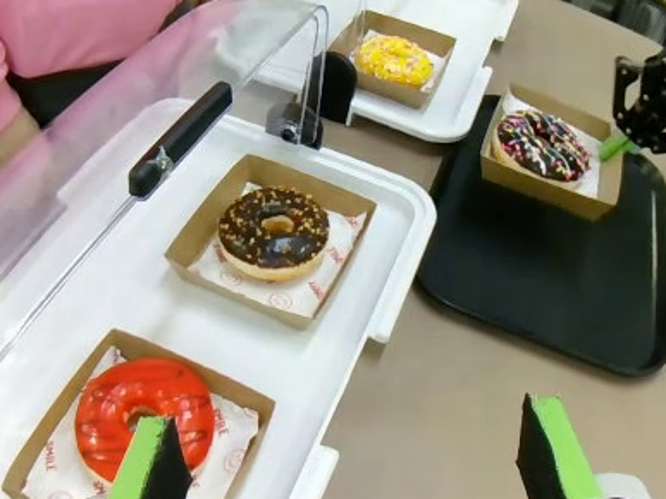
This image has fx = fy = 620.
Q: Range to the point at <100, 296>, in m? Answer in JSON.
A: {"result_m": 0.462}
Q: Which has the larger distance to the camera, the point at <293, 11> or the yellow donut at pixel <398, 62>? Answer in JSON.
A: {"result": "yellow donut at pixel <398, 62>"}
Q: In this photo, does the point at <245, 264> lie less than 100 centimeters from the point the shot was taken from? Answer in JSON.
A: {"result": true}
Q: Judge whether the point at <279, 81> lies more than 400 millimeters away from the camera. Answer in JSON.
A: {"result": true}
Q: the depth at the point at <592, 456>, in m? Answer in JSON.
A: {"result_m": 0.436}
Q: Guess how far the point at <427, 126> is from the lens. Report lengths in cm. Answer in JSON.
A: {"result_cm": 65.3}
